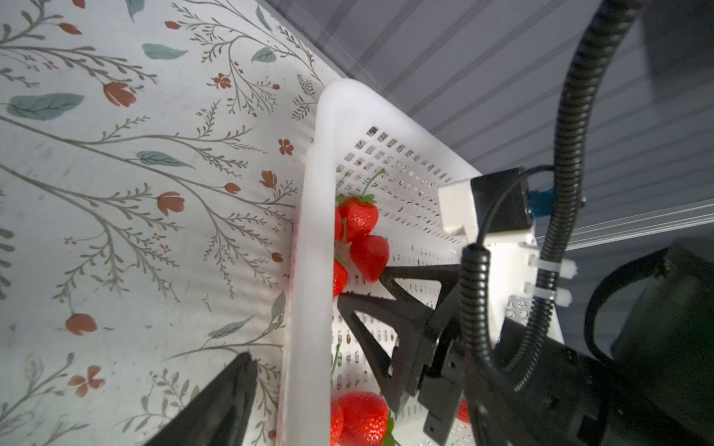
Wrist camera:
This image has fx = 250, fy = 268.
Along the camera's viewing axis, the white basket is 203 millimetres out.
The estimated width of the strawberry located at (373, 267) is 36 millimetres.
